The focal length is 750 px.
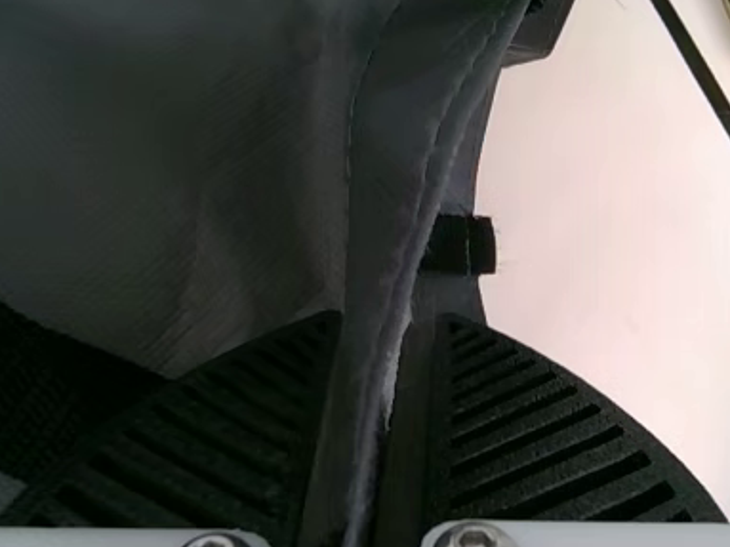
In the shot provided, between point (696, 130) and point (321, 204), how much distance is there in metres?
0.290

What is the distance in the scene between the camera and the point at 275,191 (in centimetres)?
23.7

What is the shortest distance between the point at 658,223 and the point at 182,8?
28.3 centimetres

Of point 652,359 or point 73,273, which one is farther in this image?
point 652,359

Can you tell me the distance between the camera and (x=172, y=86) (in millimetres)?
215

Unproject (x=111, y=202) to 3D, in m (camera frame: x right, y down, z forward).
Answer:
(-0.067, -0.019, 0.204)

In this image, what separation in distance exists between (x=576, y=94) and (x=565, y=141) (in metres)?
0.032

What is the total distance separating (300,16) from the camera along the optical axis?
0.246 meters

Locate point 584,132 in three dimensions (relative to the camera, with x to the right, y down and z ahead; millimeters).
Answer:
(118, -76, 390)

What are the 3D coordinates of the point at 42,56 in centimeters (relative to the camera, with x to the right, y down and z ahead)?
(-8.4, -5.7, 20.2)

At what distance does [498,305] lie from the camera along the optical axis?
1.125 feet

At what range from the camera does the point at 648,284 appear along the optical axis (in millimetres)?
384

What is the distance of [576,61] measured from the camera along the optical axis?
1.317 feet

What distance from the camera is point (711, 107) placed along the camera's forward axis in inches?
17.29

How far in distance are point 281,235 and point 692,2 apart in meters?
0.363

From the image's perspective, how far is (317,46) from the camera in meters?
0.246

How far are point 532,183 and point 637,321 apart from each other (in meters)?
0.091

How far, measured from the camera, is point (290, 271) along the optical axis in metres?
0.236

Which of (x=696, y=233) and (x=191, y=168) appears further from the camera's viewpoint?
(x=696, y=233)

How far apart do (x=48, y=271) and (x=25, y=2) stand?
0.232 ft

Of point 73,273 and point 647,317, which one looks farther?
point 647,317
